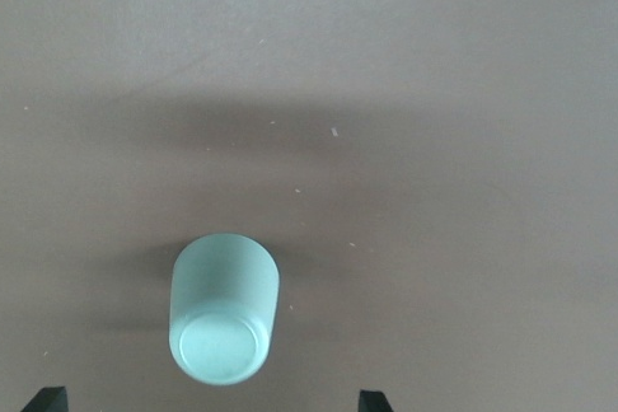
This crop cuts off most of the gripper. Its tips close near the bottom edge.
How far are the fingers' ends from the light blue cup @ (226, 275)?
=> Roughly 133 millimeters
